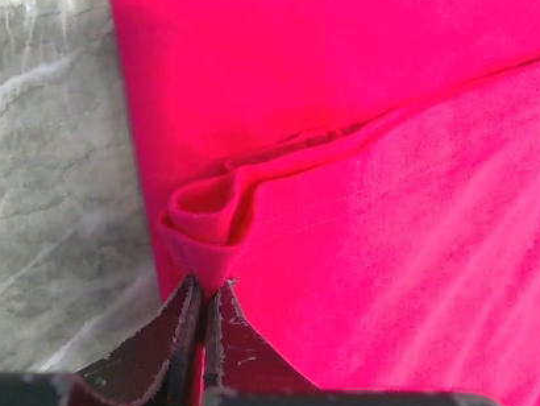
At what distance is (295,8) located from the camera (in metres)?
0.169

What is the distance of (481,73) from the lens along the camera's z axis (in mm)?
226

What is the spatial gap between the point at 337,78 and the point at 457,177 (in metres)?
0.078

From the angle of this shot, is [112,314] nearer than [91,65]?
No

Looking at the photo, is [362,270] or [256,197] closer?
[256,197]

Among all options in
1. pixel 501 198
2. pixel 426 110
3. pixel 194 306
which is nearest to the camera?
pixel 194 306

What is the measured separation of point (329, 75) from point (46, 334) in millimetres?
126

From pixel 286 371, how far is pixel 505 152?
195mm

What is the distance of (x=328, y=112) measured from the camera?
187 mm

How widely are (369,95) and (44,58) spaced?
11.4 cm

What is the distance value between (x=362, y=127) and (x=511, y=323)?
0.544 ft

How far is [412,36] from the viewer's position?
0.199 metres

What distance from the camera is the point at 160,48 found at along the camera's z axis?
14.9cm

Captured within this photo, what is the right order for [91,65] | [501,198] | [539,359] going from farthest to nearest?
[539,359] > [501,198] > [91,65]

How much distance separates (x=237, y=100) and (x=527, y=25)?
14.3 cm

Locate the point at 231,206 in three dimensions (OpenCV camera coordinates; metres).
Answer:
(-0.013, 0.001, 0.166)

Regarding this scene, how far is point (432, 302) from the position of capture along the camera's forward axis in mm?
244

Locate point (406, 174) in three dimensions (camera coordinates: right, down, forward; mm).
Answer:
(54, -11, 209)

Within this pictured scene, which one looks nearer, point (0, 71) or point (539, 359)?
point (0, 71)

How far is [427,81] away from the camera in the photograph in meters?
0.209

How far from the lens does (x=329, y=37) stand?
7.05 inches

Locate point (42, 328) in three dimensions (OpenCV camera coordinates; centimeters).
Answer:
(-6.9, 3.8, 14.9)

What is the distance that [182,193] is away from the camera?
6.40 inches
